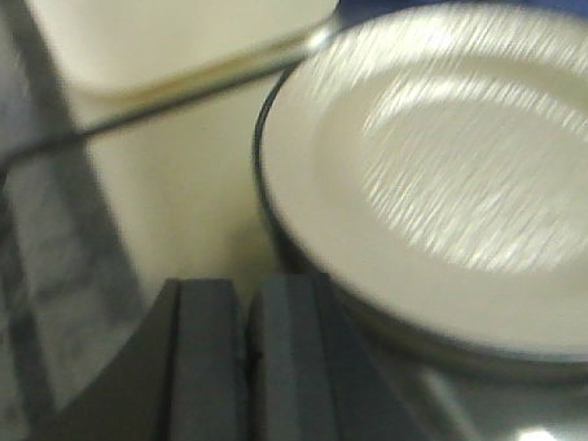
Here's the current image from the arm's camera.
Pixel (33, 239) has a depth from the camera of 37.5 cm.
As the crow flies, pixel (554, 171) to pixel (33, 239) is 29.1 cm.
As for pixel (527, 316) and pixel (554, 171), the farther away is pixel (554, 171).
The estimated depth of pixel (346, 252) from the camera is 27.8 cm.
